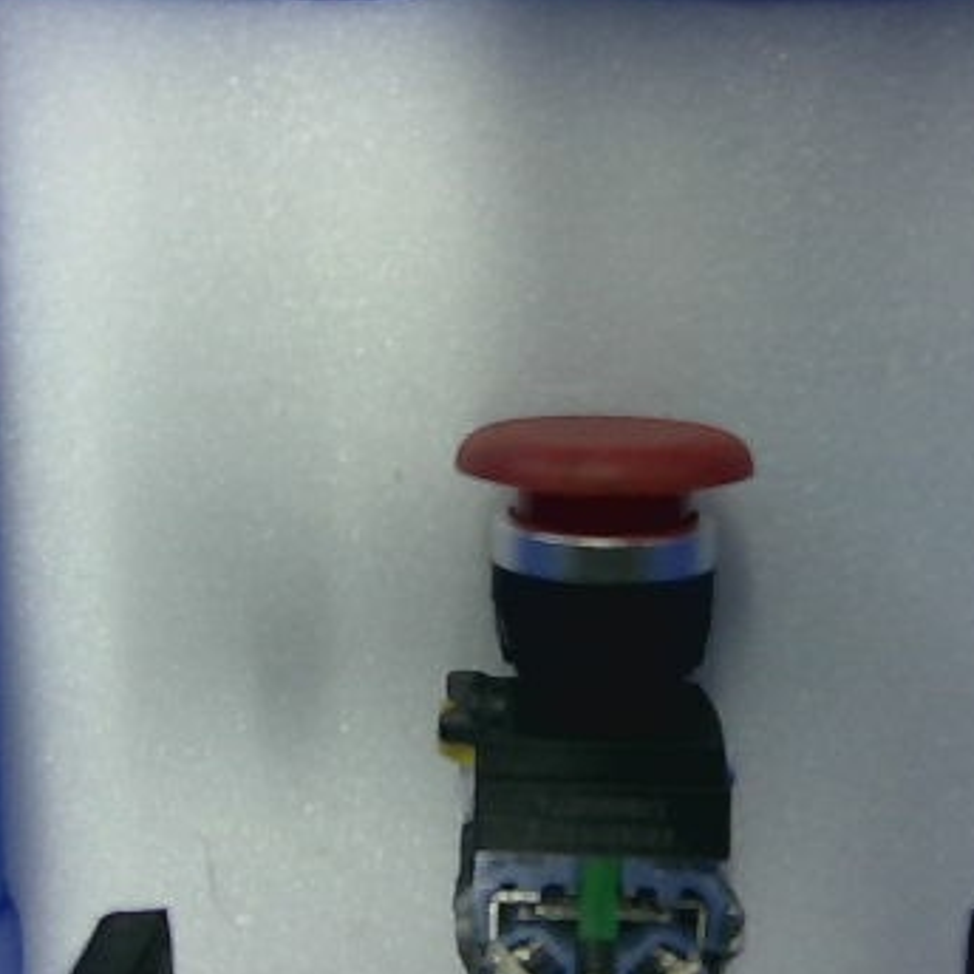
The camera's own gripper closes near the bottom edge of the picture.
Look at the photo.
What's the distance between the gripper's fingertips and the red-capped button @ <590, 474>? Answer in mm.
57 mm
